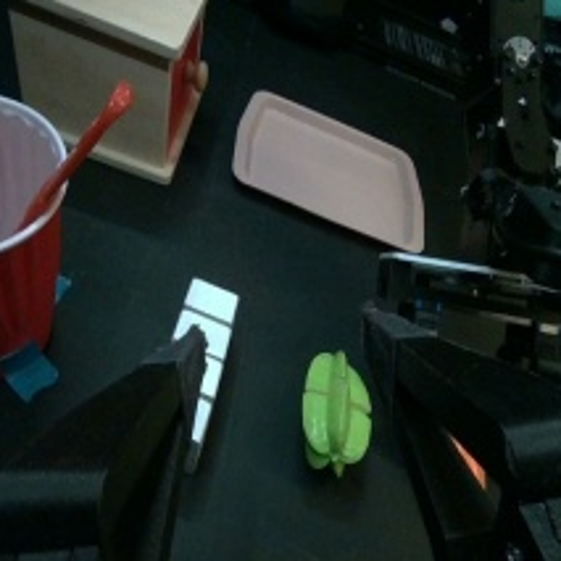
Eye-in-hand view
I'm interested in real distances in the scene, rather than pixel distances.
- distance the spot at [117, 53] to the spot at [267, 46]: 30.2 cm
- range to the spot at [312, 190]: 46.1 cm
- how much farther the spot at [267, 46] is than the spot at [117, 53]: 25.4 cm
